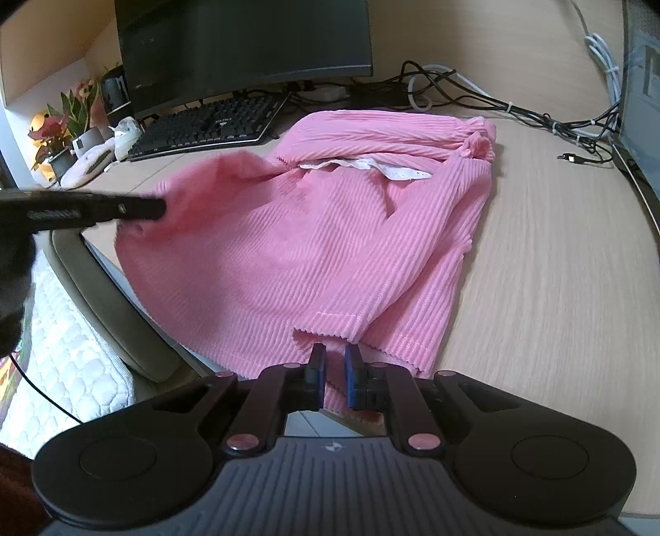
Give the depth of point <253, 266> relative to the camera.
220 mm.
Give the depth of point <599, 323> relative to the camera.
149 mm.
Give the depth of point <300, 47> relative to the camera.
345 mm.
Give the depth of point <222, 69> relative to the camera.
428 mm.
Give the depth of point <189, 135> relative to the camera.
487 mm.
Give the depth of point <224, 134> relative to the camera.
448 mm.
